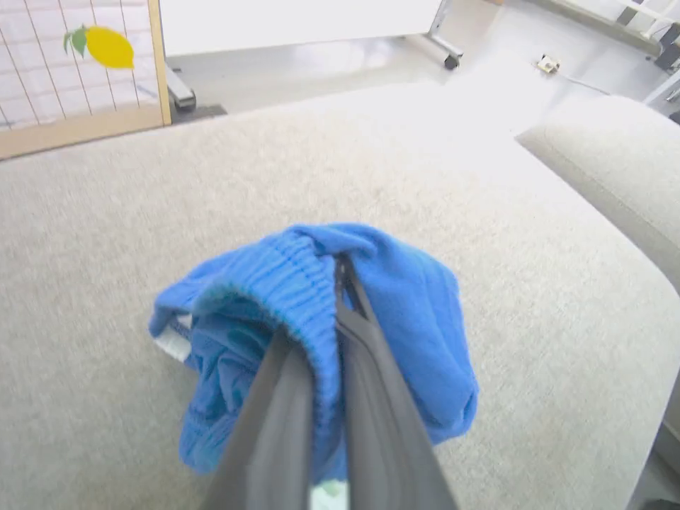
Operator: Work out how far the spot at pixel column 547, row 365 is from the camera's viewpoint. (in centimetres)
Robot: 27 cm
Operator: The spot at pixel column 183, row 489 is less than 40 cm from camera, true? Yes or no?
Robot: Yes
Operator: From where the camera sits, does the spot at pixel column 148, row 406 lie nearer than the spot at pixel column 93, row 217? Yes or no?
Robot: Yes
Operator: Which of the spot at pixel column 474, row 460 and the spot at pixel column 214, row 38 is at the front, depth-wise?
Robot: The spot at pixel column 474, row 460
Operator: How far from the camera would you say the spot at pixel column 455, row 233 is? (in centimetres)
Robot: 32 cm
